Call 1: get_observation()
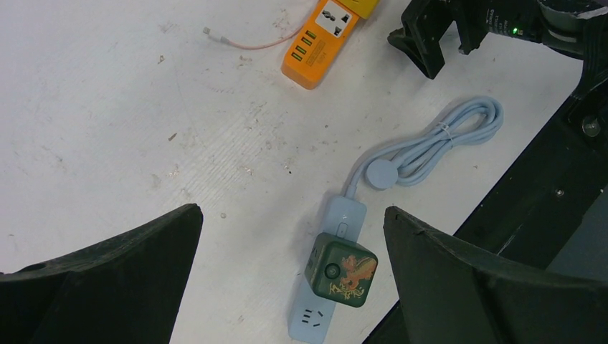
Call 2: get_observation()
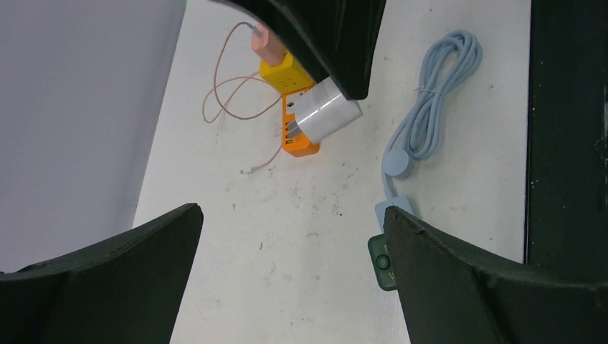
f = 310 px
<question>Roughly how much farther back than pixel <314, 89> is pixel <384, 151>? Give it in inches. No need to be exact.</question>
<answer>Pixel <384, 151> is 7in farther back.</answer>
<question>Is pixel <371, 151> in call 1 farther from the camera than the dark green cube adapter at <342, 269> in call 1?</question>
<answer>Yep.</answer>
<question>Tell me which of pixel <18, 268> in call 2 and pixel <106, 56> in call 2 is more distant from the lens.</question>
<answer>pixel <106, 56> in call 2</answer>
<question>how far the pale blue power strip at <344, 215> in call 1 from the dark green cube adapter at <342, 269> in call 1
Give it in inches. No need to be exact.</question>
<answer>Best guess: 3in.</answer>
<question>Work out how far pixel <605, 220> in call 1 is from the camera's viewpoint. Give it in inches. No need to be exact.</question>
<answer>It's roughly 17in from the lens.</answer>
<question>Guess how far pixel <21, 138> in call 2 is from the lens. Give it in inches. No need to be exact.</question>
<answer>About 21in.</answer>
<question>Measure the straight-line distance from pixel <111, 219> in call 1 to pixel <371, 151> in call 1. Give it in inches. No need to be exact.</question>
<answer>Straight line: 13in.</answer>
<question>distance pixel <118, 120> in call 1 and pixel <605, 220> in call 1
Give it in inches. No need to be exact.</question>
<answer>Estimated: 26in.</answer>
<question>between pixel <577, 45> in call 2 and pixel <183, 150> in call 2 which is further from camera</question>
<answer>Pixel <183, 150> in call 2 is further away.</answer>
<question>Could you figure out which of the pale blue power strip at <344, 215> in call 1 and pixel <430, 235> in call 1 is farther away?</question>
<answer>That's the pale blue power strip at <344, 215> in call 1.</answer>
